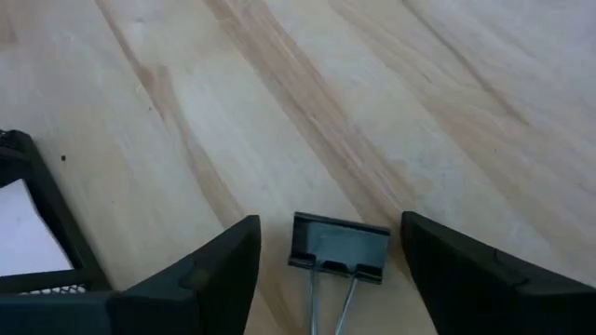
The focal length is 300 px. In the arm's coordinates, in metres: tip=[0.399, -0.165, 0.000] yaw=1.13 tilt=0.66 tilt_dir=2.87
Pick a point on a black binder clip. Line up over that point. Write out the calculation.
Black binder clip: pixel (338, 246)
Going straight down, the gripper lands at: (328, 222)
Offset right in the image ≈ 0.003 m
Offset up in the image ≈ -0.007 m
Image right, in the arm's axes = (cos(yaw), sin(yaw)) = (cos(1.13), sin(1.13)) = (0.427, 0.904)
Image up, in the arm's axes = (-sin(yaw), cos(yaw)) = (-0.904, 0.427)
Move = offset right × image right + offset up × image up = 0.003 × (0.427, 0.904) + (-0.007) × (-0.904, 0.427) = (0.008, 0.000) m
Goal = tip + move = (0.399, -0.165) + (0.008, 0.000) = (0.407, -0.165) m
Distance to move = √(0.008² + 0.000²) = 0.008 m
Lined up before moving (within 0.02 m)? 0.008 < 0.02, so yes
